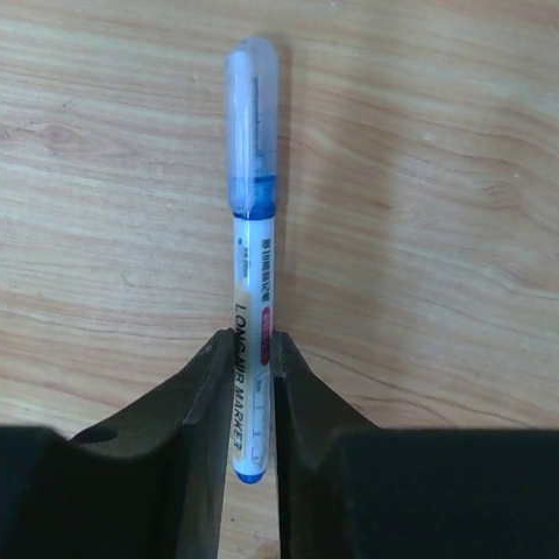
<question>How much more forward travel do the fingers need to be level with the white pen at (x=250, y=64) (cm)? Answer in JSON.</question>
<answer>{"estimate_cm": 4}</answer>
